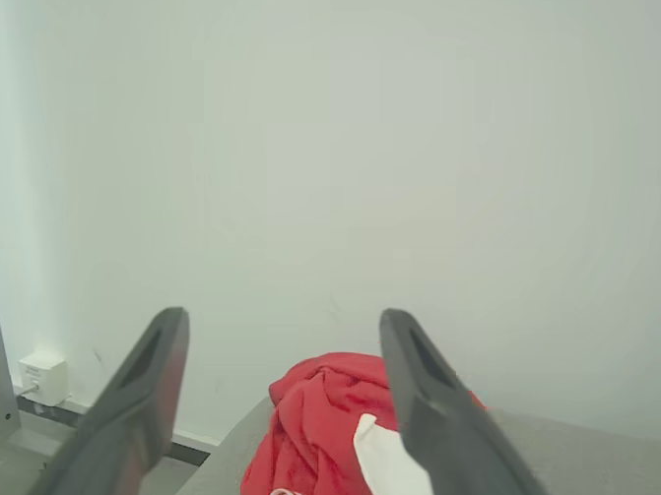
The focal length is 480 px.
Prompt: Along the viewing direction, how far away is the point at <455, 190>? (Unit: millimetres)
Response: 636

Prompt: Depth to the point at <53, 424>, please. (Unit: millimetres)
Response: 855

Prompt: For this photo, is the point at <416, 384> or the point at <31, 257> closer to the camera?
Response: point at <416, 384>

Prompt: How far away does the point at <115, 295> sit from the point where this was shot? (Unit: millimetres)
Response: 820

